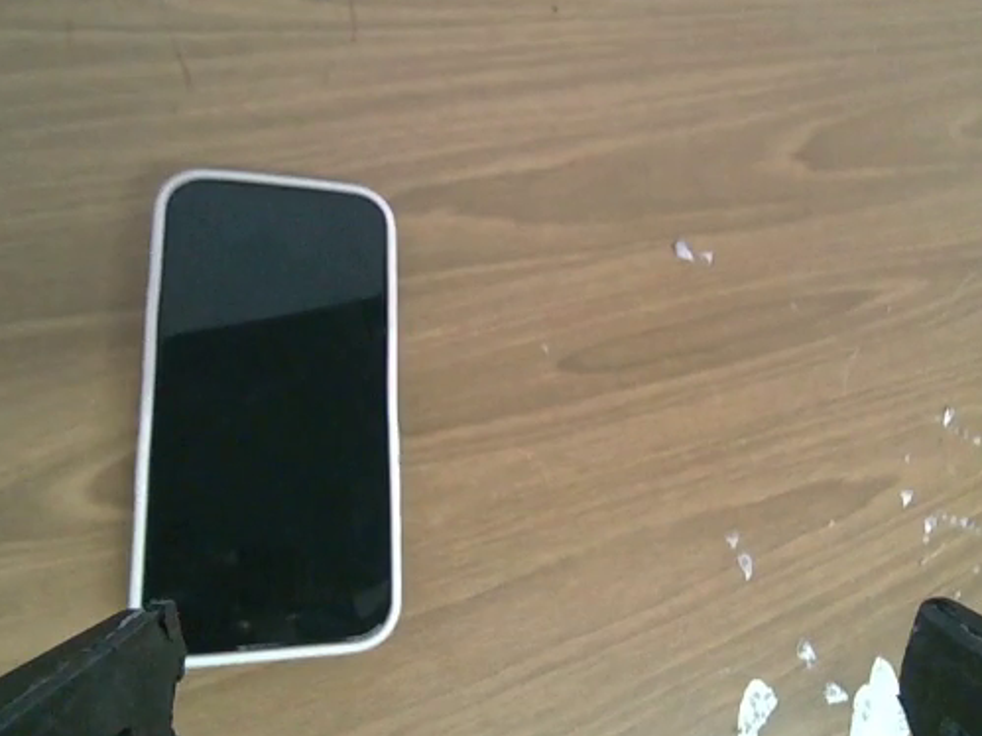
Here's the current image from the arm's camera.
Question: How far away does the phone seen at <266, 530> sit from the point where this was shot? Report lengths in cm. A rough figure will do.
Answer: 23 cm.

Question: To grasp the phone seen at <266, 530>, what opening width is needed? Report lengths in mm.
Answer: 75 mm.

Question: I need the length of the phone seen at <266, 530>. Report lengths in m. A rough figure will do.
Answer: 0.15 m.

